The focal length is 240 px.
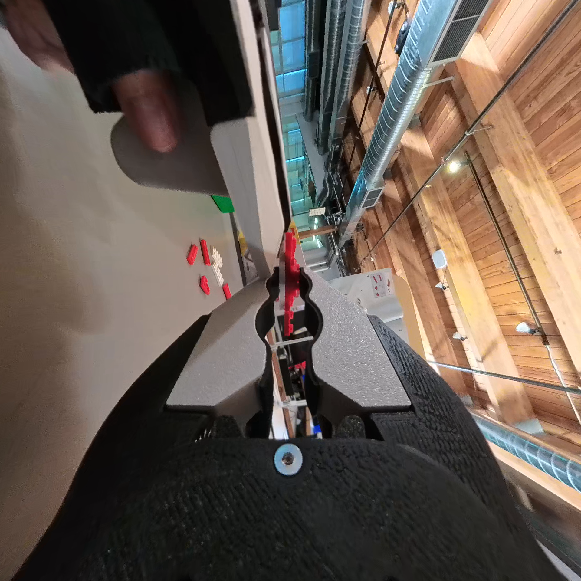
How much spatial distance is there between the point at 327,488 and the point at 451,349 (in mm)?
5274

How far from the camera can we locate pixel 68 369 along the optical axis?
0.330 ft

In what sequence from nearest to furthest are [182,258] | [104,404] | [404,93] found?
[104,404], [182,258], [404,93]

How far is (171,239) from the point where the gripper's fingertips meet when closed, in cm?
13.2

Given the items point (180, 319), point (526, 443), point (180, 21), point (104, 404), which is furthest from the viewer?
point (526, 443)

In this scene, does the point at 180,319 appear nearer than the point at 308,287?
No

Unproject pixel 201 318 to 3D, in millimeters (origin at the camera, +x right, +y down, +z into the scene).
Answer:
(-35, 11, 95)

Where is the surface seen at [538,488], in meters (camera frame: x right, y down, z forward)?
(2.555, 2.037, 2.511)

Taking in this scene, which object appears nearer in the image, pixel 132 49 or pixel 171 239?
pixel 132 49

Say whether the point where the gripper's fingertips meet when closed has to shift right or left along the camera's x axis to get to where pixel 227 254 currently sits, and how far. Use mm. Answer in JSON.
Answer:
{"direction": "left", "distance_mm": 112}

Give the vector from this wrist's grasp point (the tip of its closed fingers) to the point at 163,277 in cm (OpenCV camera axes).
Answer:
(-10.0, 0.3, 4.0)

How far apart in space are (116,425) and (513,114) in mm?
3658

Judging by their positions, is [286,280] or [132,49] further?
[286,280]

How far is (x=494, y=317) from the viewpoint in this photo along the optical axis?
3.238m

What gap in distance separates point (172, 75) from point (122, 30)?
0.047 ft

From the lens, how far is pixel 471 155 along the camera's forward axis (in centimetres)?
303.5

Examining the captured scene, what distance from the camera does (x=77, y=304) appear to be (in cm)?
11.2

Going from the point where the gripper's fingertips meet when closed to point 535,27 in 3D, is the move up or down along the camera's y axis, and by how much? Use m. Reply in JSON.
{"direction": "up", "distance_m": 2.244}

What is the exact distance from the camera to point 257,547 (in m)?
0.040

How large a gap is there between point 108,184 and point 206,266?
15.7 centimetres

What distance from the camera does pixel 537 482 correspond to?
2517 millimetres

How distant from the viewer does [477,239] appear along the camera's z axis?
3.265m

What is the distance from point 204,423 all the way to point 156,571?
0.026 metres

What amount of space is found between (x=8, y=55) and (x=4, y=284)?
106mm

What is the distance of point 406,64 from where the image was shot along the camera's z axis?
251.7 cm

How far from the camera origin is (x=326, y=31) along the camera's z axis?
15.648 ft

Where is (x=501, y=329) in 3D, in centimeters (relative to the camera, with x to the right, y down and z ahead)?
(276.8, 51.4, 319.7)
